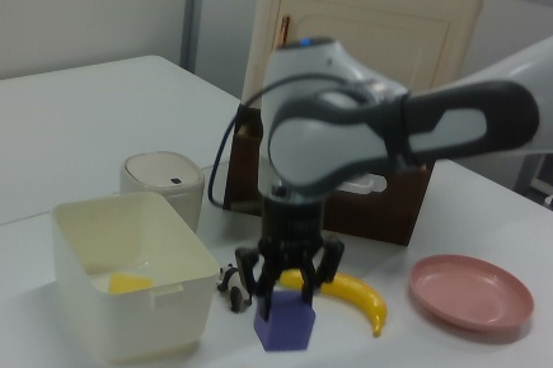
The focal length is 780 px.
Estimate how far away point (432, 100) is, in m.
0.661
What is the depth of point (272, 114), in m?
0.863
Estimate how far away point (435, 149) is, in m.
0.671
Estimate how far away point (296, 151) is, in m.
0.744
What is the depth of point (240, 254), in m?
0.954
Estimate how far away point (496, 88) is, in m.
0.631
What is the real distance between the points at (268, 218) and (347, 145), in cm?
22.5
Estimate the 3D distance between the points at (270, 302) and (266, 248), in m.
0.079
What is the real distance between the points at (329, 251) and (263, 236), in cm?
9.4
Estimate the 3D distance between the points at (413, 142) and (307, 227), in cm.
25.3
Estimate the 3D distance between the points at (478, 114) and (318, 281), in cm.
38.6
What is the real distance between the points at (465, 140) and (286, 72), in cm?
24.0
